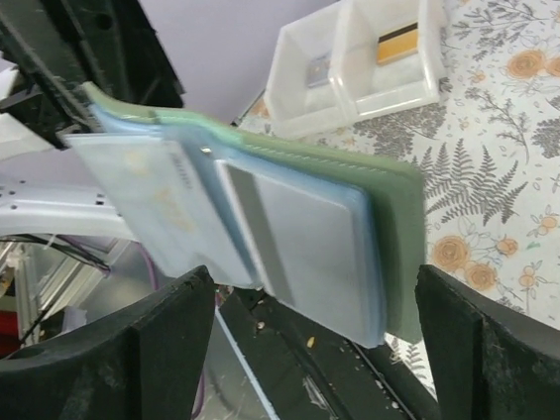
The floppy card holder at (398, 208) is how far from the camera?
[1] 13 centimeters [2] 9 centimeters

[1] 13 centimeters

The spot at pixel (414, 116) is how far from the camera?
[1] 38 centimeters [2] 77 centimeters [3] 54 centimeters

[3] 54 centimeters

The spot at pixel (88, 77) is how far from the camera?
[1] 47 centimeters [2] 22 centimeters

[2] 22 centimeters

